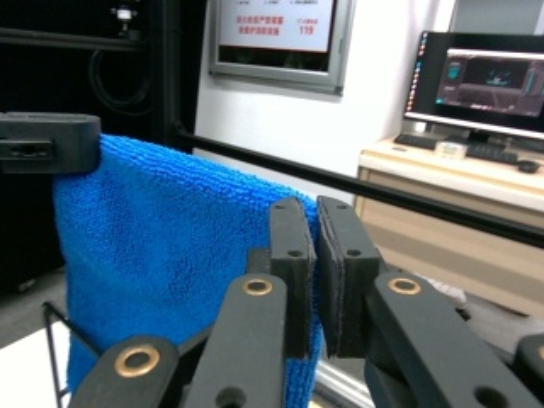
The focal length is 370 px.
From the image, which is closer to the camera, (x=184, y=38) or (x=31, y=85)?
(x=31, y=85)

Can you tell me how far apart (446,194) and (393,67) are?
552 millimetres

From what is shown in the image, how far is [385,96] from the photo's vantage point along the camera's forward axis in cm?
140.8

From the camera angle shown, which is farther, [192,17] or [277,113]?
[277,113]

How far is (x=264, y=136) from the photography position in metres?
1.563

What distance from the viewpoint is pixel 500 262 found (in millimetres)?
1192

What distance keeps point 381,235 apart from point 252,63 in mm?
854

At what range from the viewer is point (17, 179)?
1.322 metres

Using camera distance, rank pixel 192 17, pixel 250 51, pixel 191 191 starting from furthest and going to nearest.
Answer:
1. pixel 250 51
2. pixel 192 17
3. pixel 191 191

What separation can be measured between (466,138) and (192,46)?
1.202 m

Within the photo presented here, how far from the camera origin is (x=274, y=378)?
5.0 cm

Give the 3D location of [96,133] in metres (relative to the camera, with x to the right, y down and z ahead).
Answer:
(-0.083, -0.033, 0.174)

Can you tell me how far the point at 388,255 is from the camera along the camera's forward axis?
1.422 m

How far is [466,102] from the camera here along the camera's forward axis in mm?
1464

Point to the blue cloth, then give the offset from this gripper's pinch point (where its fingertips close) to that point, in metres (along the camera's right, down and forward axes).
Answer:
(162, 238), offset (-0.060, 0.010, 0.058)

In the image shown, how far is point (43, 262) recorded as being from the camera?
150.5 cm

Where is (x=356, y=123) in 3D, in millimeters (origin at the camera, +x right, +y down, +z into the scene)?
(300, -288, 1313)

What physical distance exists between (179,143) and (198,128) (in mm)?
341
